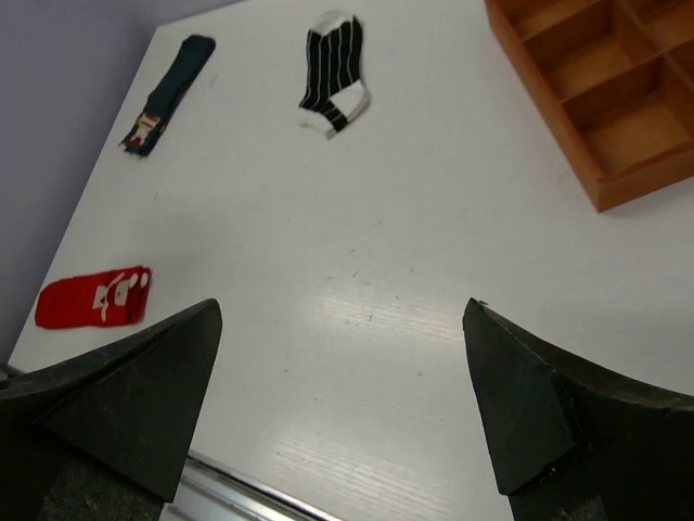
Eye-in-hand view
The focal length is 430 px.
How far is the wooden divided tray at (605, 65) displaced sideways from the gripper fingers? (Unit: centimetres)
My estimate is 23.9cm right.
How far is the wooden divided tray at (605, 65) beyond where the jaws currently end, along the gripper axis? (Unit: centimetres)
That'd be 31.6cm.
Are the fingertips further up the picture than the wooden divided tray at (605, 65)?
No.
